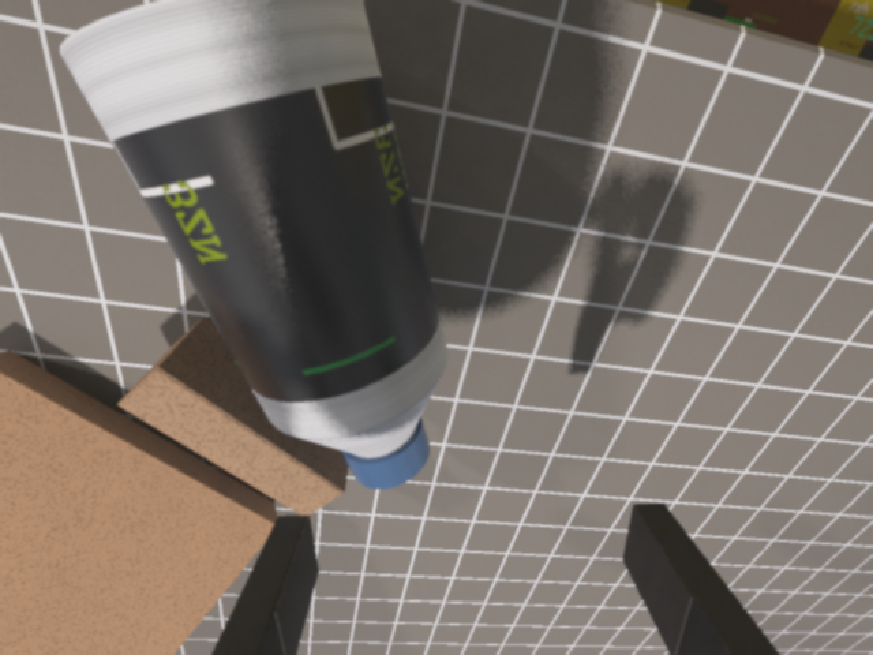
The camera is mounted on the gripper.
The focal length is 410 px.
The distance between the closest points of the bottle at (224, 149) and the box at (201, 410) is 10 mm.
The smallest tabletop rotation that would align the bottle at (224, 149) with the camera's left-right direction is 78 degrees.
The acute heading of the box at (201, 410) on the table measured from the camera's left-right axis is 51 degrees.
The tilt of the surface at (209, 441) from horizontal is 0 degrees.
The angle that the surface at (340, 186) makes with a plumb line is 52 degrees.
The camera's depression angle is 60 degrees.
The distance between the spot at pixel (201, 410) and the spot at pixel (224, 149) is 91 mm.
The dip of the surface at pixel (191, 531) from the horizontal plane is 32 degrees.
